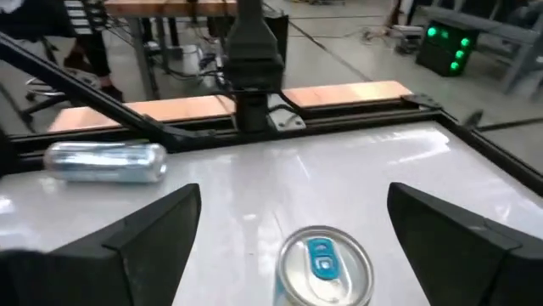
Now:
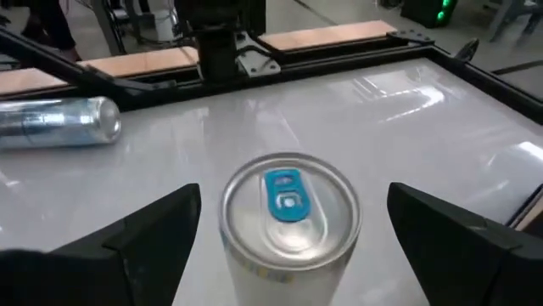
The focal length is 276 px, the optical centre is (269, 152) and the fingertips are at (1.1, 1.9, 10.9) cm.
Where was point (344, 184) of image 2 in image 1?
[362, 253]
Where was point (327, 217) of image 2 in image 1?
[351, 278]
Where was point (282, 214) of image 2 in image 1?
[321, 273]
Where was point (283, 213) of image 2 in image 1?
[321, 272]
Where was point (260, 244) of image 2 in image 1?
[306, 294]
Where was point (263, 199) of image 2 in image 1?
[306, 260]
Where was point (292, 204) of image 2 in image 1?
[327, 266]
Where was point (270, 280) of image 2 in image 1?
out of view
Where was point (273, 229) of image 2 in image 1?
[314, 283]
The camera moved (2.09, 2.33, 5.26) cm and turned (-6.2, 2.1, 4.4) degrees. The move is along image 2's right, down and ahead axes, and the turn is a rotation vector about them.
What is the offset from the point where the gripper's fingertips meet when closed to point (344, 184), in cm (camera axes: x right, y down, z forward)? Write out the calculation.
Match in image 1: (362, 253)
Lens distortion: small
Corrected for the turn = (362, 253) rotated by (6.2, -2.1, -4.4) degrees = (354, 213)
Shift in y = 213 - 184 = 29 px
Pixels from centre = 213 - 152 = 61 px
Depth = (focal length × move down - pixels from centre × move ahead) / shift = (276 × 2.33 - 61 × 5.26) / 29 = (643.08 - 320.86) / 29 = 322.22 / 29 = 11.1 cm
Right of the camera = (x - centre x) × depth / focal length = (344 - 269) × 11.1 / 276 = 3.0 cm
Down from the camera = (y - centre y) × depth / focal length = (184 - 152) × 11.1 / 276 = 1.3 cm
Offset = (right, down, depth) - fingertips = (3.0, 1.3, 11.1) - (1.1, 1.9, 10.9) = (1.9, -0.6, 0.2) cm
Would closing now pinch that exact spot? yes
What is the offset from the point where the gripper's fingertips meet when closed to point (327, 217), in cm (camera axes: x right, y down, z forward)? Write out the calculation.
Match in image 1: (351, 278)
Lens distortion: small
Corrected for the turn = (351, 278) rotated by (6.2, -2.1, -4.4) degrees = (345, 237)
Shift in y = 237 - 217 = 20 px
Pixels from centre = 237 - 152 = 85 px
Depth = (focal length × move down - pixels from centre × move ahead) / shift = (276 × 2.33 - 85 × 5.26) / 20 = (643.08 - 447.1) / 20 = 195.98 / 20 = 9.8 cm
Right of the camera = (x - centre x) × depth / focal length = (327 - 269) × 9.8 / 276 = 2.1 cm
Down from the camera = (y - centre y) × depth / focal length = (217 - 152) × 9.8 / 276 = 2.3 cm
Offset = (right, down, depth) - fingertips = (2.1, 2.3, 9.8) - (1.1, 1.9, 10.9) = (1.0, 0.4, -1.1) cm
Would closing now pinch that exact spot? yes
